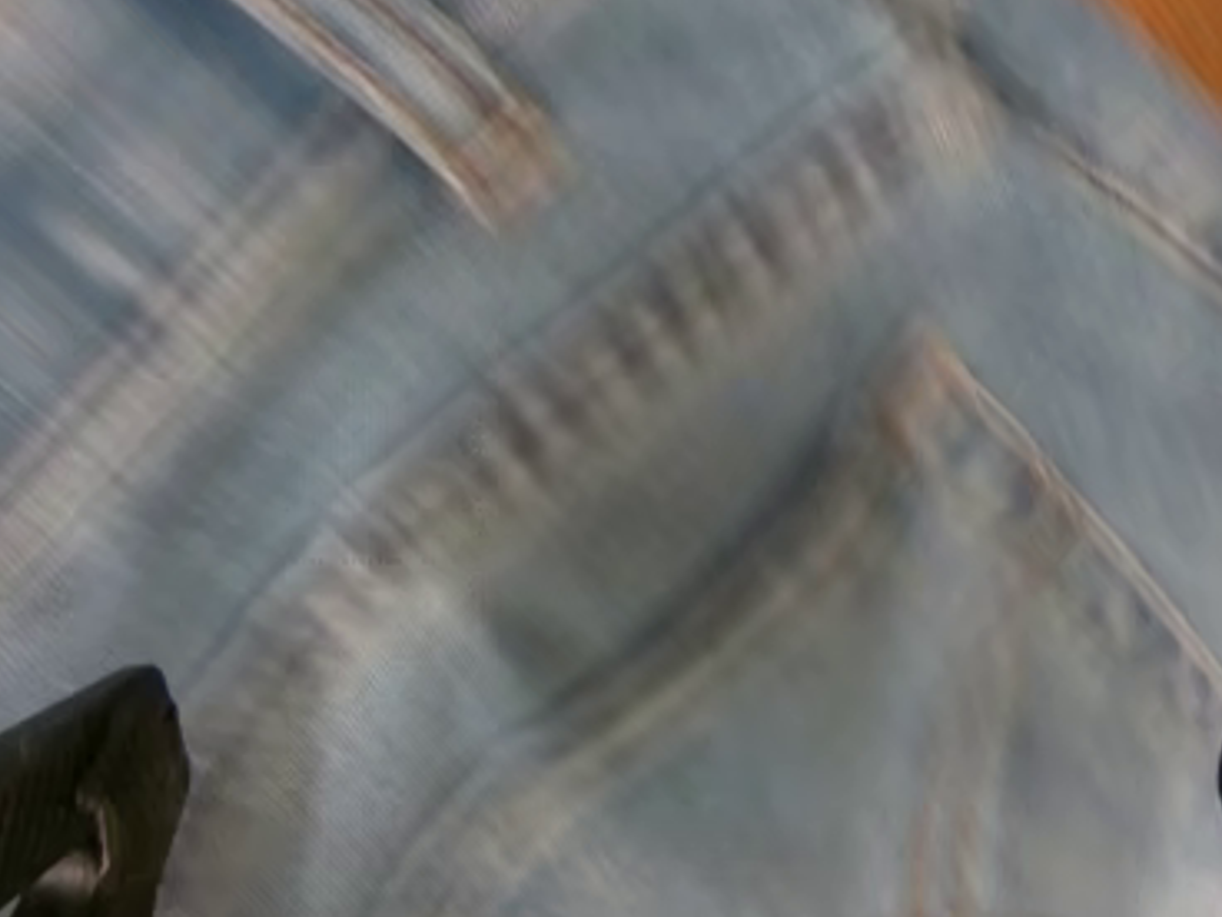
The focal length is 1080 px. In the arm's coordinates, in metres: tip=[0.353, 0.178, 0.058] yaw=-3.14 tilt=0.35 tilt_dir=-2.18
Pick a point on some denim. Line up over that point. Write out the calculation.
Denim: at (536, 307)
Going straight down, the gripper lands at: (610, 486)
Offset right in the picture ≈ -0.011 m
Offset up in the picture ≈ 0.027 m
Picture right, in the arm's axes = (cos(yaw), sin(yaw)) = (cos(-3.14), sin(-3.14)) = (-1.000, -0.002)
Picture up, in the arm's axes = (-sin(yaw), cos(yaw)) = (0.002, -1.000)
Move = offset right × picture right + offset up × picture up = -0.011 × (-1.000, -0.002) + 0.027 × (0.002, -1.000) = (0.011, -0.027) m
Goal = tip + move = (0.353, 0.178) + (0.011, -0.027) = (0.364, 0.151) m
Length of the move = √(0.011² + (-0.027)²) = 0.029 m
Already lined up (within 0.02 m)? 0.029 ≥ 0.02, so no
